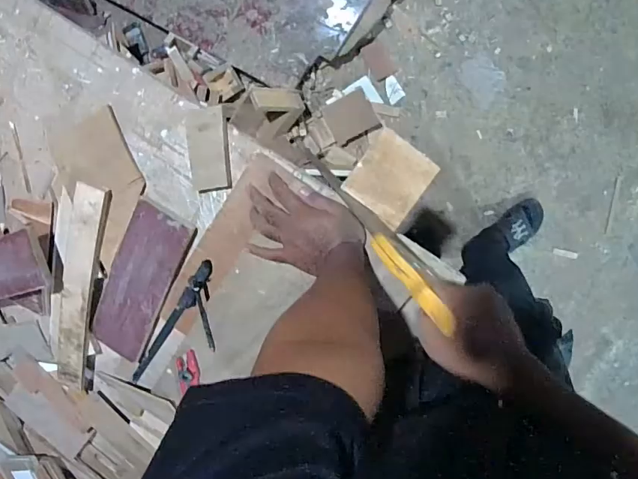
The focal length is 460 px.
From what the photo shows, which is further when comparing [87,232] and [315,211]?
[87,232]

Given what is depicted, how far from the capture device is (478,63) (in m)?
1.200

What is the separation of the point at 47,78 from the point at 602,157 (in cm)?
146.4

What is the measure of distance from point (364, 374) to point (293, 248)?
1.029 feet

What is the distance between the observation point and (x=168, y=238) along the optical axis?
65.7 cm

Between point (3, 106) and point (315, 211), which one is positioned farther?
point (3, 106)

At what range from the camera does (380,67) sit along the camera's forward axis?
122.6cm

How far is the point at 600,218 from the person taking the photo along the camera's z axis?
4.227 ft

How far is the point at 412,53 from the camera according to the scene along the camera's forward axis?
1209mm

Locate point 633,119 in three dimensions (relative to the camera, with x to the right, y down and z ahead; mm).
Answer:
(1001, -368, 1187)

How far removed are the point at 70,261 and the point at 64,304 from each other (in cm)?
8.1

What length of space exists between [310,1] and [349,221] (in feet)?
2.577

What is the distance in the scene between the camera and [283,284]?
64.6 cm

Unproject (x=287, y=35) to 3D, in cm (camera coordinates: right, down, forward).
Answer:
(-8.9, -53.1, 113.0)

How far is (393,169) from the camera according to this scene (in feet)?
1.946

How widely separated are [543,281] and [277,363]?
1.336 meters

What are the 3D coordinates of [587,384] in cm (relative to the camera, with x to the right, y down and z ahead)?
(104.1, 59.3, 153.2)

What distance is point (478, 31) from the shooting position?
3.802 feet

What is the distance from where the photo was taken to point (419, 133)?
1.287 m

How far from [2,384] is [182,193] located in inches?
24.03
